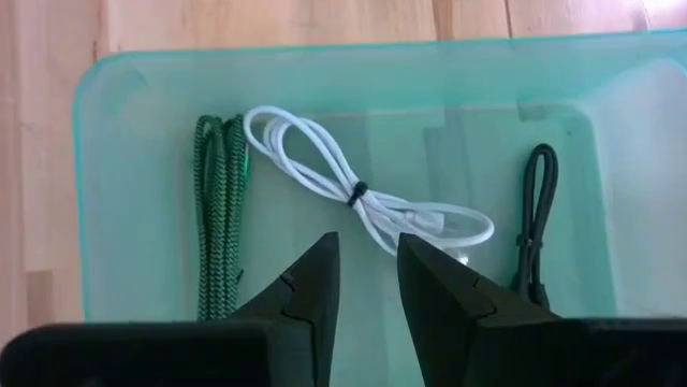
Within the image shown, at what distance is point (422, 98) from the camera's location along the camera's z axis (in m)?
0.20

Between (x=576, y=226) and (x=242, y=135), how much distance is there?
19.3cm

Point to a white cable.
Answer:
(354, 194)

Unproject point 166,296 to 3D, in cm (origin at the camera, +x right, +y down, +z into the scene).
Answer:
(-9.2, 5.5, 18.2)

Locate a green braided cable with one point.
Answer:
[220,204]

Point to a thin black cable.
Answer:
(537, 210)

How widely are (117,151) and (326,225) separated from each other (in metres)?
0.12

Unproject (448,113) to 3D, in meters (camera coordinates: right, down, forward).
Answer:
(0.060, -0.044, 0.197)

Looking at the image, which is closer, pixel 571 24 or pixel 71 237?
pixel 71 237

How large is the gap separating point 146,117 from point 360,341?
0.17m

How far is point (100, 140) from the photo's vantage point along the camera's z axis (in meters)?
0.18

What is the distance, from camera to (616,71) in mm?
205

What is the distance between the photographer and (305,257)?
8.6cm

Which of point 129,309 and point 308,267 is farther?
point 129,309

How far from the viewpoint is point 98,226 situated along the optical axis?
181mm

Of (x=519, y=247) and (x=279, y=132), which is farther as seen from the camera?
(x=519, y=247)

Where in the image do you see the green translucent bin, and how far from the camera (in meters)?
[321, 59], 0.194 meters

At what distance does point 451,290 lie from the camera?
2.77 inches

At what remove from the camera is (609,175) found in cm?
20.3

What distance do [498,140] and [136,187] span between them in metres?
0.20

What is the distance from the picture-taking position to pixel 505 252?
0.642 feet
